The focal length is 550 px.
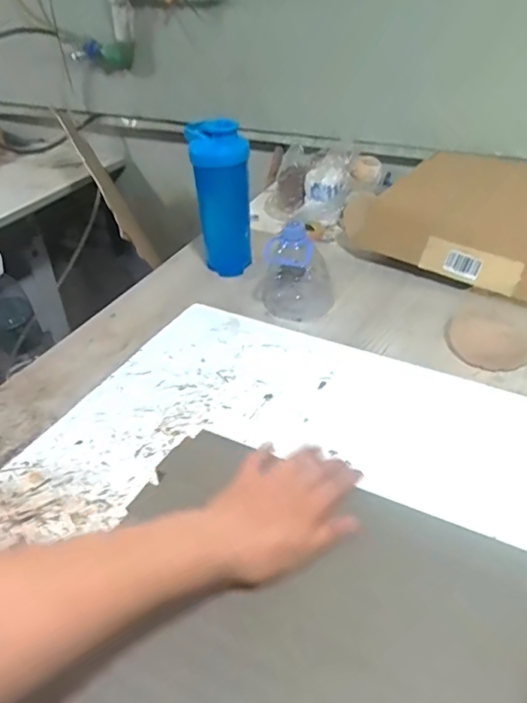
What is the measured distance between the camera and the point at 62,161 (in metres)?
1.55

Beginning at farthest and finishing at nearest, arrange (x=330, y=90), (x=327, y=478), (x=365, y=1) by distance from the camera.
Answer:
1. (x=330, y=90)
2. (x=365, y=1)
3. (x=327, y=478)

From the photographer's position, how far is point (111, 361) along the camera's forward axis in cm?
74.5

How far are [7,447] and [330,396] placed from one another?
37.6cm

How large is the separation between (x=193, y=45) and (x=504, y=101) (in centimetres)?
77.5

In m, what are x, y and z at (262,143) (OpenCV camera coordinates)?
(-0.003, -0.463, 1.230)

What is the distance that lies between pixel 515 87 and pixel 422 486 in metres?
1.20

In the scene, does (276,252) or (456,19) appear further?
(456,19)

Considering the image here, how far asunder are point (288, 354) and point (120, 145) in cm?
101.2

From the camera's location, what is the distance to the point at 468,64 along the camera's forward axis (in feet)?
4.33

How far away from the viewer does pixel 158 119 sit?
1461 mm

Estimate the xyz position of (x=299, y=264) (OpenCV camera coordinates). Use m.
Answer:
(0.051, -0.123, 0.775)

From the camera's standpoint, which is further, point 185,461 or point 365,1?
point 365,1

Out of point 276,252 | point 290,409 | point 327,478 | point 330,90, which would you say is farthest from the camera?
point 330,90

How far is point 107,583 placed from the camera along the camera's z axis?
296 mm

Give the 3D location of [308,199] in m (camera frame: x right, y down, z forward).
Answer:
(0.082, -0.280, 1.016)

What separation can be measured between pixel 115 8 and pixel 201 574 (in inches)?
45.43

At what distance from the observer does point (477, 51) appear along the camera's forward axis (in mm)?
1302

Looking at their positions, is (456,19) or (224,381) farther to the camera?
(456,19)

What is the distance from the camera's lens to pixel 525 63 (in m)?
1.32

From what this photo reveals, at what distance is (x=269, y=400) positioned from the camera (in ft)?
2.15

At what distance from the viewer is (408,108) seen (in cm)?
137.4

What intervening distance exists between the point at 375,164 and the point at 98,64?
28.10 inches
